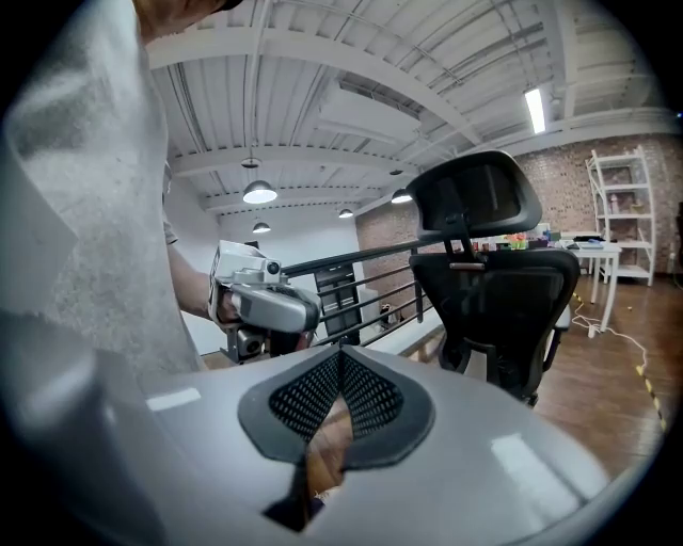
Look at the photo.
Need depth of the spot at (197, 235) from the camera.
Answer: 320.3 centimetres
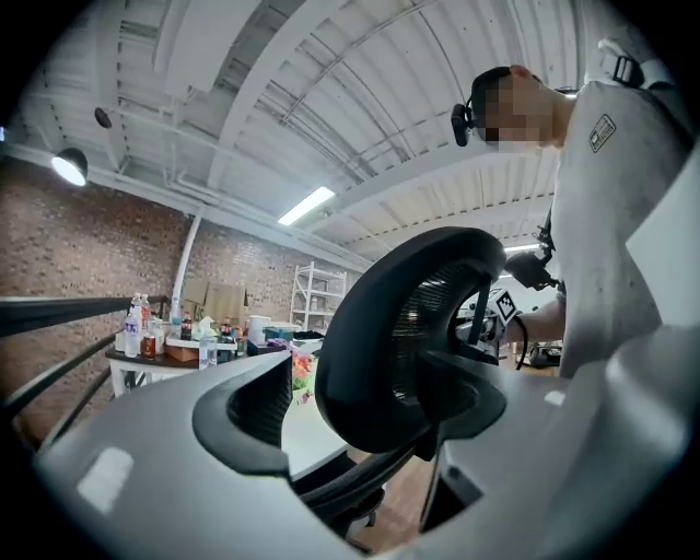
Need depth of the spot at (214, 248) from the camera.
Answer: 241.1 centimetres
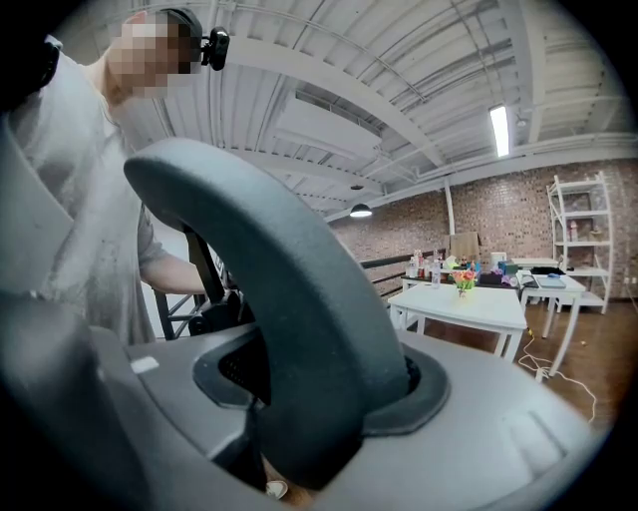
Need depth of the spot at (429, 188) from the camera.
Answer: 307.3 centimetres
